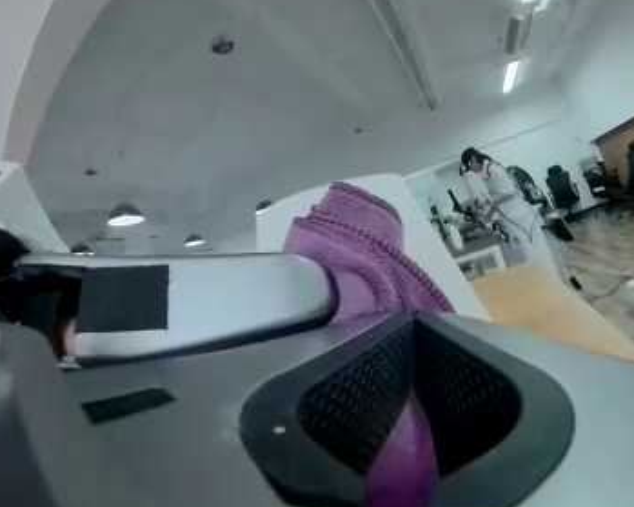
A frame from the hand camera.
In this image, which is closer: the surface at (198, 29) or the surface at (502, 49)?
surface at (198, 29)
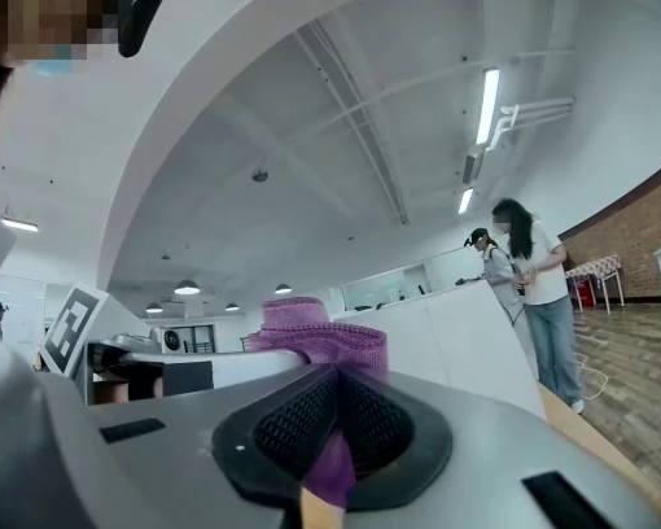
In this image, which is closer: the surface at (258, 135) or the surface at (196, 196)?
surface at (258, 135)
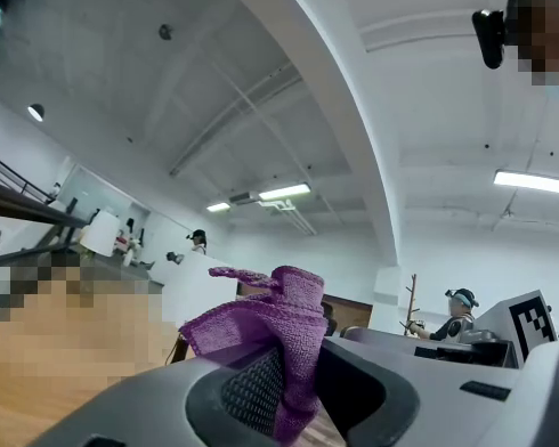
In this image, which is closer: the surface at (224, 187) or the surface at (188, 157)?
surface at (188, 157)
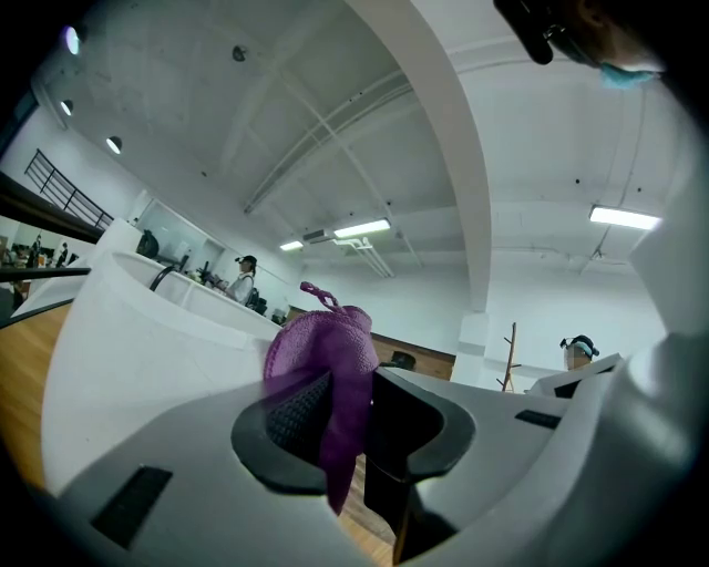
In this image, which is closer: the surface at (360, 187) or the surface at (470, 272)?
surface at (470, 272)
